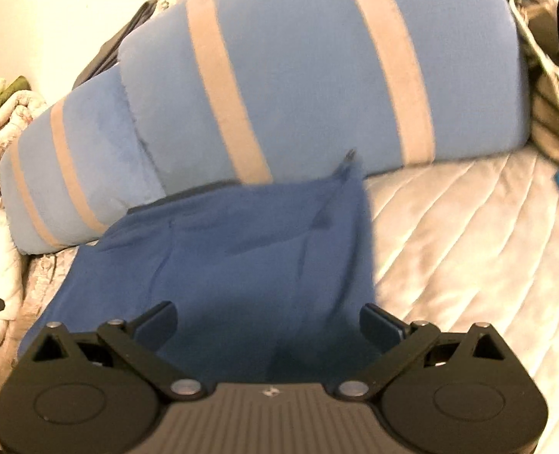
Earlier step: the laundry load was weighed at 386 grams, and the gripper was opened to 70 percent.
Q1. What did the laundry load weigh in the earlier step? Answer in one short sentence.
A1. The laundry load weighed 386 grams.

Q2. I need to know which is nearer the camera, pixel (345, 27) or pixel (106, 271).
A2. pixel (345, 27)

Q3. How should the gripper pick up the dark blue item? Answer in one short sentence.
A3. Pinch a raised fold or edge of the cloth and lift it slowly so it doesn't slip.

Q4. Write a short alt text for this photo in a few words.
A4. Gripper above dark blue cloth by striped cushions

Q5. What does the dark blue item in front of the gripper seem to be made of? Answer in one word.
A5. Fabric

